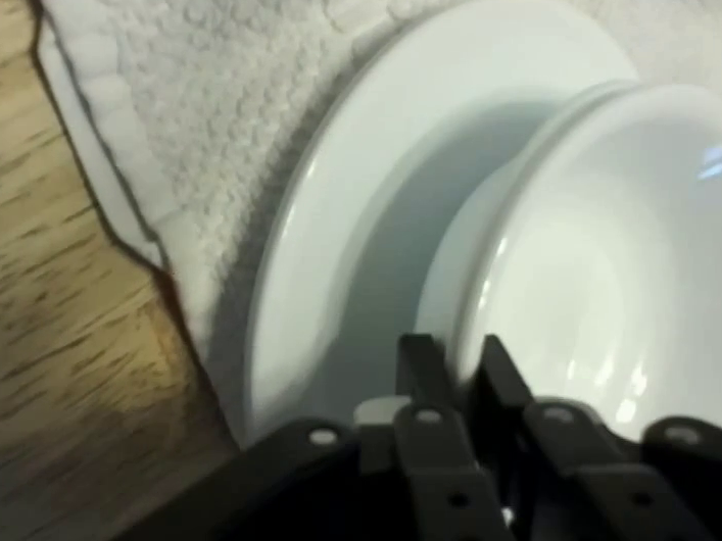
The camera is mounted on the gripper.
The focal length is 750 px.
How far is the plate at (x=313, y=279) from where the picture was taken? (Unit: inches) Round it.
Approximately 6 inches
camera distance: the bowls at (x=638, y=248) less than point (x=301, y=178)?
No
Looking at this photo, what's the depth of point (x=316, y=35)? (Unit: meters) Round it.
Approximately 0.17 meters
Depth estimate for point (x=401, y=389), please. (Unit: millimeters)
Approximately 157 millimeters
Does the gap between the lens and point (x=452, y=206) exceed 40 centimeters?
No
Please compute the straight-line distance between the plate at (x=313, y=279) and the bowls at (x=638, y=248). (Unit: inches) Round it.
Approximately 4 inches
